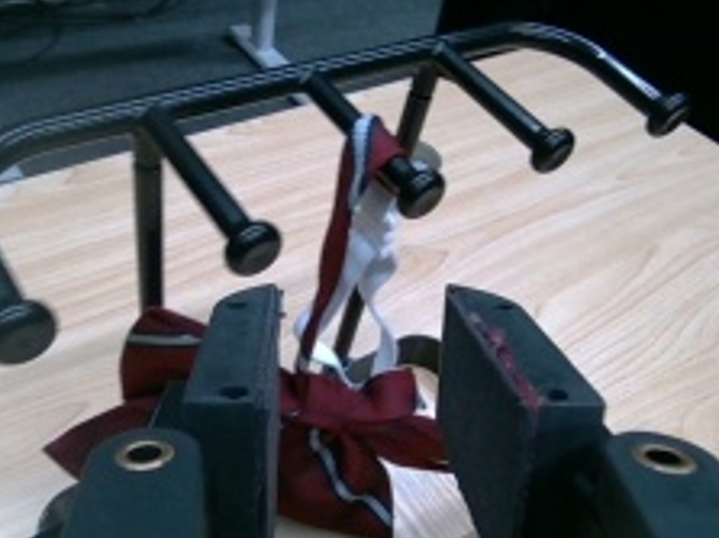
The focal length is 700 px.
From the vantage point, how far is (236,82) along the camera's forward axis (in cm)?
17.2

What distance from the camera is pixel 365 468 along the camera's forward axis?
0.805 feet

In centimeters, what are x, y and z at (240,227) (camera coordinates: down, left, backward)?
(-0.8, 2.4, -13.7)

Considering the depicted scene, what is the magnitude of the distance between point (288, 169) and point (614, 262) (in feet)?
0.711

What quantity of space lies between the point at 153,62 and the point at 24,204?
1.478 m

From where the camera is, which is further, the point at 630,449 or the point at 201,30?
the point at 201,30

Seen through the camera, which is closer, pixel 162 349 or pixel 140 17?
pixel 162 349

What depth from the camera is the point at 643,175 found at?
53.5cm

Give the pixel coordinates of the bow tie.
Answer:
[369,227]

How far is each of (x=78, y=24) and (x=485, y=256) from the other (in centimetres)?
174.7

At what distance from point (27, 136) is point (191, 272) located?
24.6 cm

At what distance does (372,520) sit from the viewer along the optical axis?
0.262 m

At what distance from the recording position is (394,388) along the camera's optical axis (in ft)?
0.741

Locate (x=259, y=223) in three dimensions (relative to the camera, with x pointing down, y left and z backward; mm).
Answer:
(-9, 20, -137)

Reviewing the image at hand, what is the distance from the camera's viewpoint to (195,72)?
175.7 centimetres

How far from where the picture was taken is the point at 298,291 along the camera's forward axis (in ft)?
1.282

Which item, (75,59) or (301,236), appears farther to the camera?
(75,59)

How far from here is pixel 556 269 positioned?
1.451 ft
